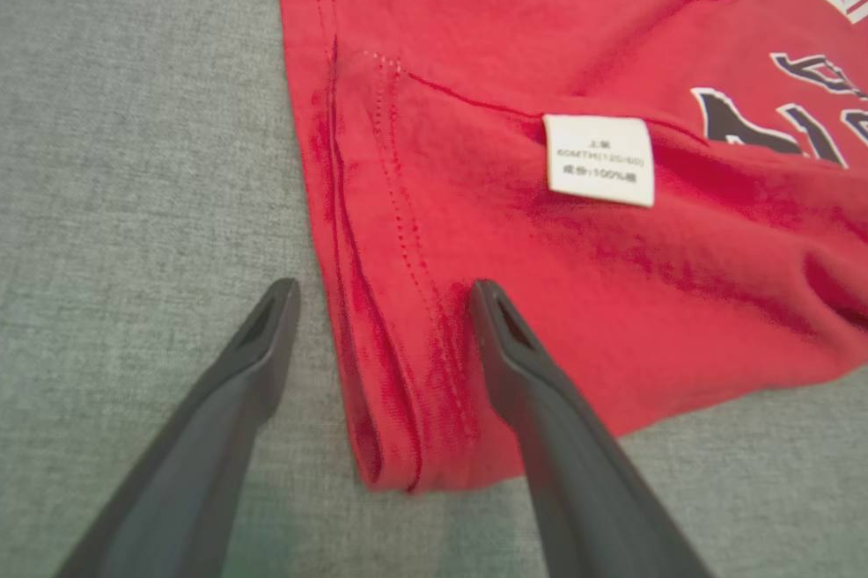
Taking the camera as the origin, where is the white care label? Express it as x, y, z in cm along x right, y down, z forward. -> (6.0, -2.9, 11.1)
